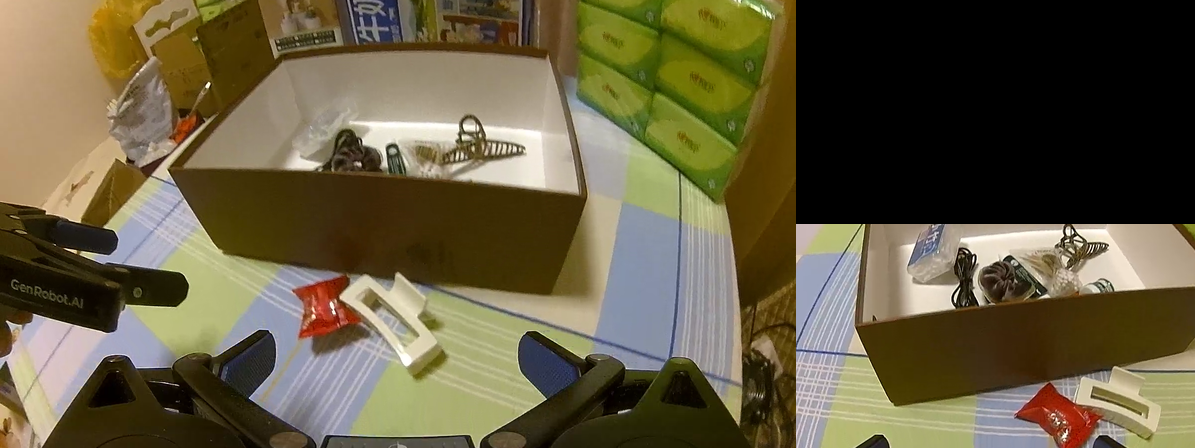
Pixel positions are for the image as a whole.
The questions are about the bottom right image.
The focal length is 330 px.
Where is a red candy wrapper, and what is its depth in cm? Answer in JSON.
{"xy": [1059, 420], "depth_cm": 28.3}
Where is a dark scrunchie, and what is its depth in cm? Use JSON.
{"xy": [1000, 282], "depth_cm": 35.0}
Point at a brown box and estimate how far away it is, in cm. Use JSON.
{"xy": [1023, 352], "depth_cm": 27.8}
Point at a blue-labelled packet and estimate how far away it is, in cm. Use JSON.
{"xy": [934, 249], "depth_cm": 35.9}
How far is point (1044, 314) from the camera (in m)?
0.239
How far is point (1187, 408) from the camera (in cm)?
31.8
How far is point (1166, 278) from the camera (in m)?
0.365
